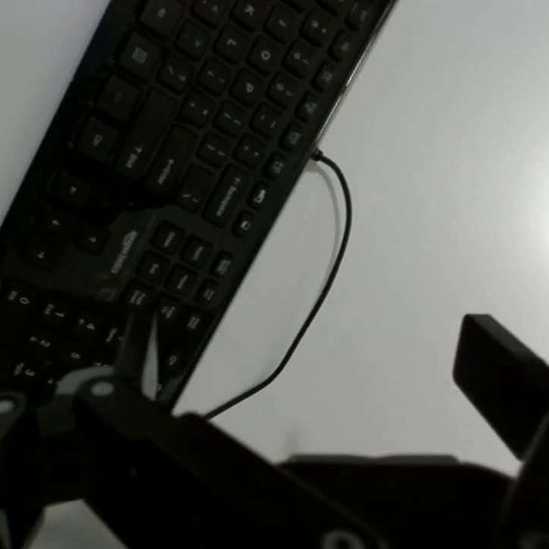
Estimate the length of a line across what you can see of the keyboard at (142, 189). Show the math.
True size ≈ 13.5 cm
Endpoints: (45, 136), (256, 252)
Apparent size = √((256 − 45)² + (252 − 136)²) = 241 px
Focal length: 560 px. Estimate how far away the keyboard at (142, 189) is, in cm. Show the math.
Depth = focal length × true size / apparent size = 560 × 13.5 / 241 = 31.4 cm
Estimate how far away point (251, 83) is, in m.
0.304
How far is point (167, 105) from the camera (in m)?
0.296
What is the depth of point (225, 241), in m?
0.327
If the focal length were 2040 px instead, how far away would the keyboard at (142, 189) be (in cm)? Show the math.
Depth = focal length × true size / apparent size = 2040 × 13.5 / 241 = 114.3 cm
